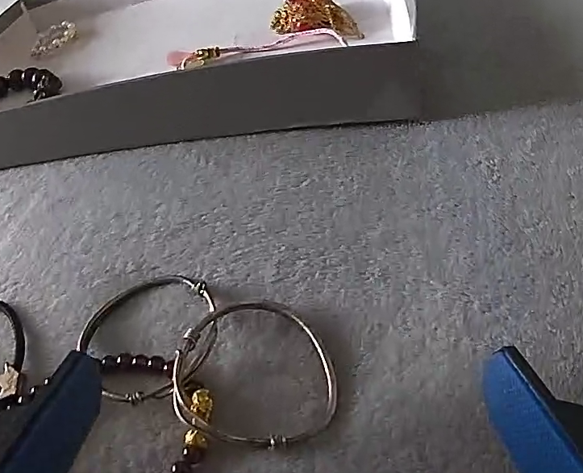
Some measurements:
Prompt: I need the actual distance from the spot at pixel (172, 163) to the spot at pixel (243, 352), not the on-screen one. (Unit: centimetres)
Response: 9.6 cm

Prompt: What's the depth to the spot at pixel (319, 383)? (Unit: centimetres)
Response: 13.3 cm

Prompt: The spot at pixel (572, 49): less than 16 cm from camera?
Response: no

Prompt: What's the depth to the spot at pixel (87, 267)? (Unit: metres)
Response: 0.174 m

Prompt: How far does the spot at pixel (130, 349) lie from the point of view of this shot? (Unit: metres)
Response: 0.150 m

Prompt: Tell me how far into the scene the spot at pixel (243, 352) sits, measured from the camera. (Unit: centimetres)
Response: 14.3 cm

